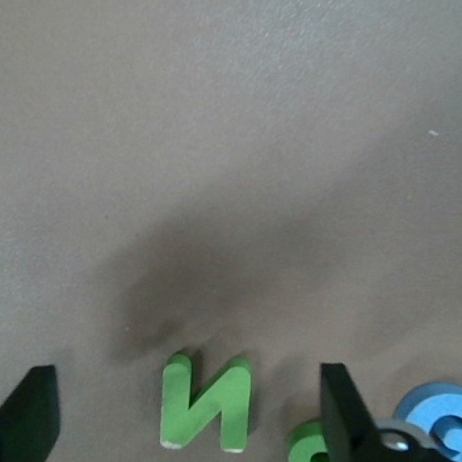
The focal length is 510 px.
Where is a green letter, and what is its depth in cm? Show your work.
Pixel: (226, 395)
Edge pixels: (161, 400), (248, 406)
Span in the image = √((248 − 161)² + (406 − 400)²) = 87 px
Physical span ≈ 3.0 cm
Distance = focal length × physical span ÷ span in the image = 510 × 3.0 ÷ 87 = 17.6 cm
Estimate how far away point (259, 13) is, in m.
0.164
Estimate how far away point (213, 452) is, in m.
0.181
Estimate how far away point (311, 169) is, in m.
0.170
